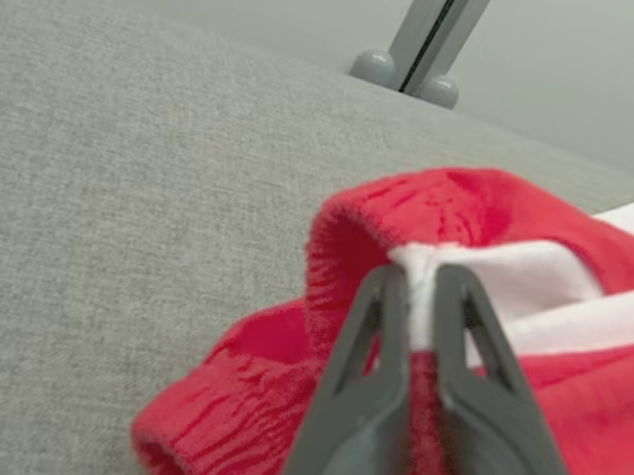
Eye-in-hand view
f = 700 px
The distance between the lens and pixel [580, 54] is 66.4 cm.
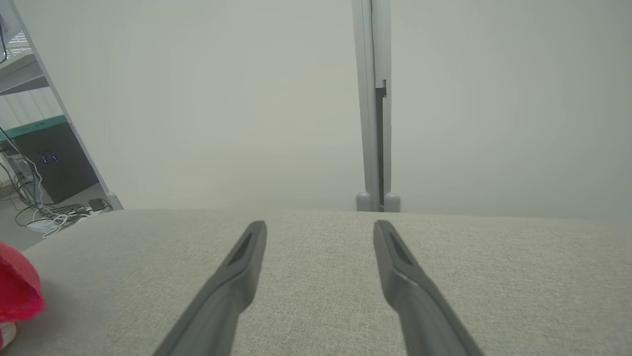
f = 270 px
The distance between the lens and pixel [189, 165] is 82.8 cm.
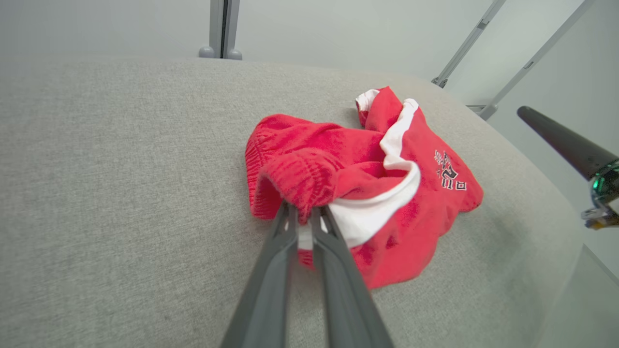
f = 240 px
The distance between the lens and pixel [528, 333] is 21.1 cm.
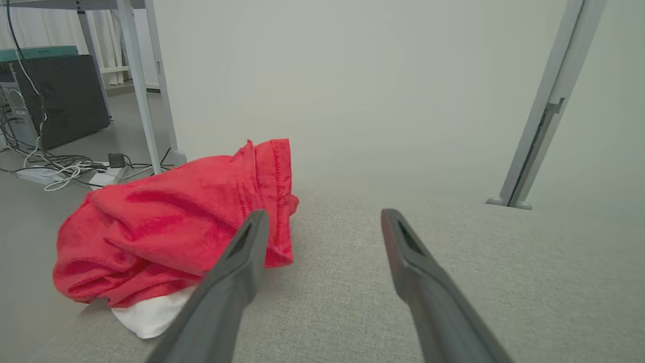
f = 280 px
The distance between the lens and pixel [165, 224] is 22.6 cm.
